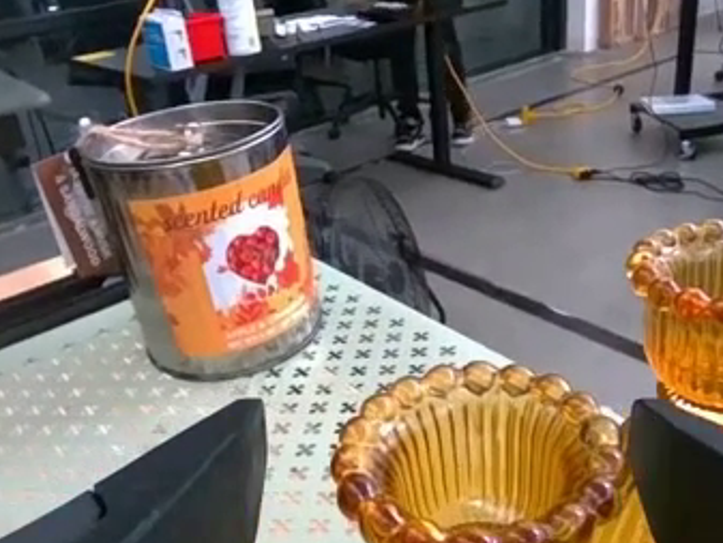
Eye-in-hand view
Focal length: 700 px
How far is the spot at pixel x=58, y=398 from where the picture was taken? (Unit: metres) Just the number. 0.28
Report the point-to-point distance between the spot at pixel x=404, y=389 and the spot at pixel x=612, y=215. (Unit: metres) Just the number. 2.78
For the spot at pixel x=702, y=71 and the spot at pixel x=612, y=215, which is farther from the camera? spot at pixel x=702, y=71
Which is further into the scene, the spot at pixel x=314, y=151 or the spot at pixel x=440, y=200? spot at pixel x=314, y=151
Please determine how far apart the spot at pixel x=314, y=151 and the spot at pixel x=440, y=200 are. (Unit: metres) Just the number. 1.05
